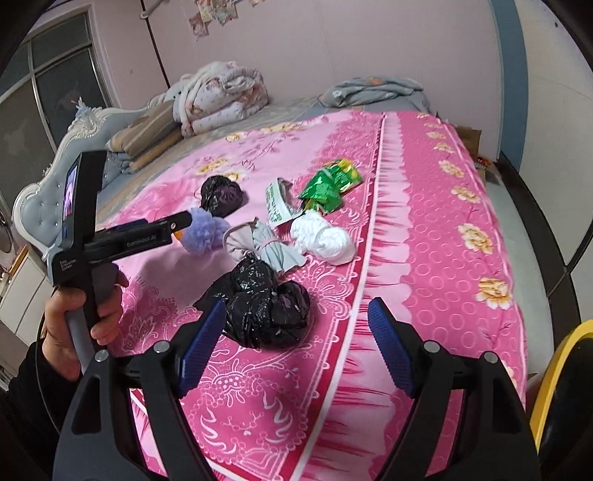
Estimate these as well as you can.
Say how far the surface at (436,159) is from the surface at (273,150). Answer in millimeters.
Close to 377 mm.
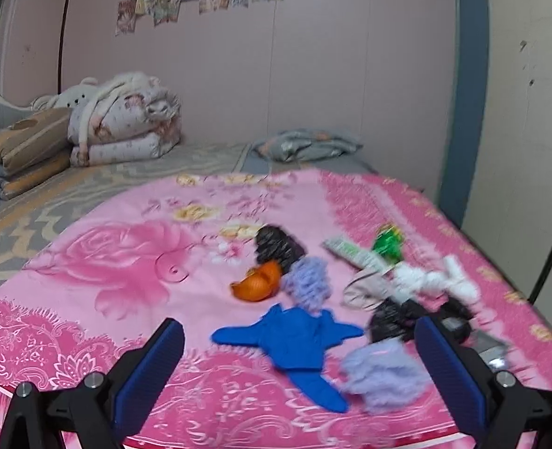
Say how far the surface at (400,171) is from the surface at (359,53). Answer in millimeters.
Close to 841 mm.
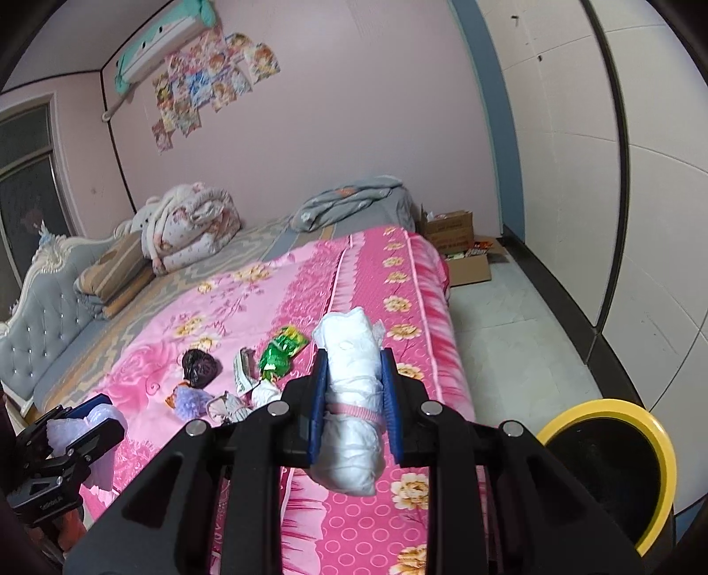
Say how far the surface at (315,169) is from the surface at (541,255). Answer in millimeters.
Close to 1420 mm.
